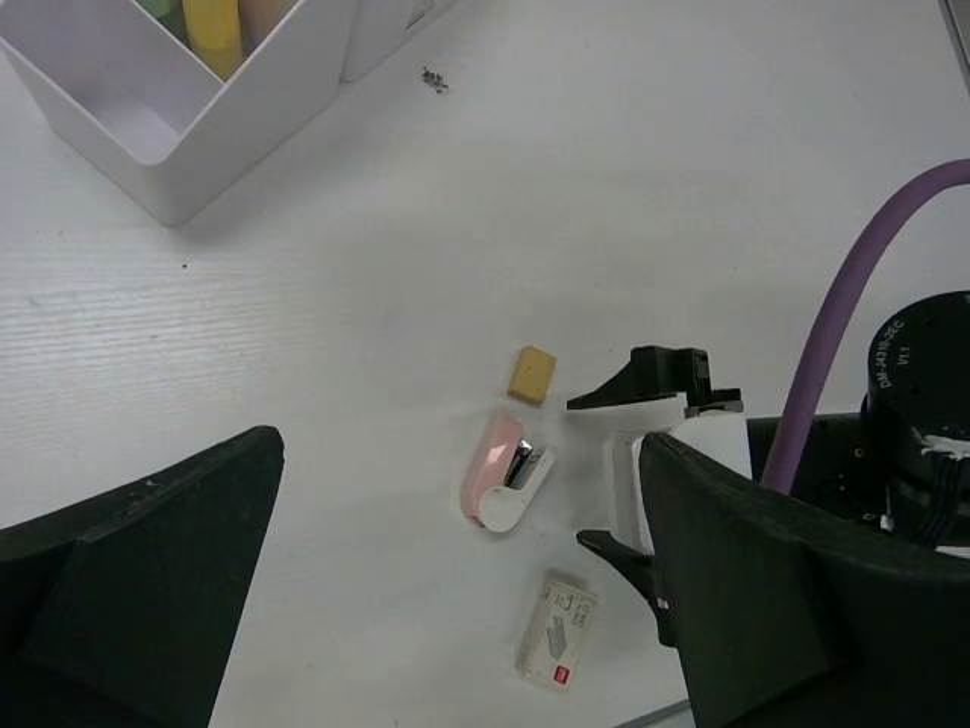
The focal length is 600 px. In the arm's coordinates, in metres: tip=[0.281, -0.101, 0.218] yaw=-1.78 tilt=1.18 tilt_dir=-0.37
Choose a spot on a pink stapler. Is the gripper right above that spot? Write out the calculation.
Pink stapler: at (510, 469)
Where the gripper would land: (343, 491)
Offset right in the image ≈ 0.094 m
Offset up in the image ≈ 0.015 m
Image right, in the arm's axes = (cos(yaw), sin(yaw)) = (cos(-1.78), sin(-1.78)) = (-0.208, -0.978)
Image up, in the arm's axes = (-sin(yaw), cos(yaw)) = (0.978, -0.208)
Move = offset right × image right + offset up × image up = 0.094 × (-0.208, -0.978) + 0.015 × (0.978, -0.208) = (-0.005, -0.095) m
Goal = tip + move = (0.281, -0.101) + (-0.005, -0.095) = (0.276, -0.196) m
Distance to move = √((-0.005)² + (-0.095)²) = 0.095 m
Lined up (within 0.02 m)? 0.095 ≥ 0.02, so no
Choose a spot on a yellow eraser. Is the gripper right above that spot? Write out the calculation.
Yellow eraser: at (537, 364)
Where the gripper would land: (343, 491)
Offset right in the image ≈ 0.114 m
Offset up in the image ≈ 0.081 m
Image right, in the arm's axes = (cos(yaw), sin(yaw)) = (cos(-1.78), sin(-1.78)) = (-0.208, -0.978)
Image up, in the arm's axes = (-sin(yaw), cos(yaw)) = (0.978, -0.208)
Move = offset right × image right + offset up × image up = 0.114 × (-0.208, -0.978) + 0.081 × (0.978, -0.208) = (0.056, -0.128) m
Goal = tip + move = (0.281, -0.101) + (0.056, -0.128) = (0.337, -0.229) m
Distance to move = √(0.056² + (-0.128)²) = 0.140 m
Lined up (within 0.02 m)? 0.140 ≥ 0.02, so no
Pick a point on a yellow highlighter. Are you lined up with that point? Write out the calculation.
Yellow highlighter: at (214, 34)
Where the gripper would land: (343, 491)
Offset right in the image ≈ -0.086 m
Offset up in the image ≈ 0.202 m
Image right, in the arm's axes = (cos(yaw), sin(yaw)) = (cos(-1.78), sin(-1.78)) = (-0.208, -0.978)
Image up, in the arm's axes = (-sin(yaw), cos(yaw)) = (0.978, -0.208)
Move = offset right × image right + offset up × image up = -0.086 × (-0.208, -0.978) + 0.202 × (0.978, -0.208) = (0.215, 0.042) m
Goal = tip + move = (0.281, -0.101) + (0.215, 0.042) = (0.496, -0.059) m
Distance to move = √(0.215² + 0.042²) = 0.219 m
Lined up (within 0.02 m)? 0.219 ≥ 0.02, so no
